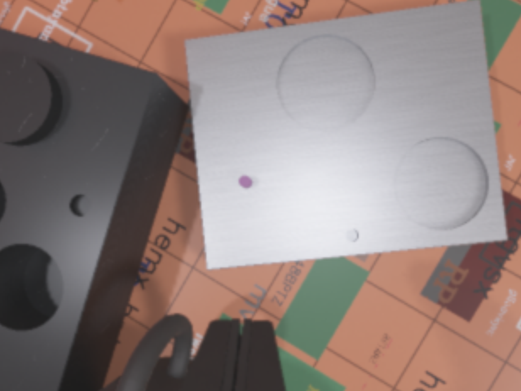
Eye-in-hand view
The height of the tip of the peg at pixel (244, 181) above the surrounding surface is 0.3 inches.
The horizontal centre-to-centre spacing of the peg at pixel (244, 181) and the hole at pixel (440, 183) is 3.9 inches.
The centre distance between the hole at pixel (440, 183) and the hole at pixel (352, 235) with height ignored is 2.0 inches.
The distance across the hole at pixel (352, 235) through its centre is 0.3 inches.
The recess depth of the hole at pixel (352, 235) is 0.3 inches.
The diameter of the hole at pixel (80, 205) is 0.4 inches.
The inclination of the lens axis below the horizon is 81°.
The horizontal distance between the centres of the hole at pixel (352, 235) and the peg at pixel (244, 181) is 2.4 inches.
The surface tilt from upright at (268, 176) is 90°.
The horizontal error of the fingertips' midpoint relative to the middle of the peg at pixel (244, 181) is 2.1 inches.
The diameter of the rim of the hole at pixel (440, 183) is 1.8 inches.
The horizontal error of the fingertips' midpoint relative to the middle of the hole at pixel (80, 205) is 3.8 inches.
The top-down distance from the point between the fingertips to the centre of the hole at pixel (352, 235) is 1.7 inches.
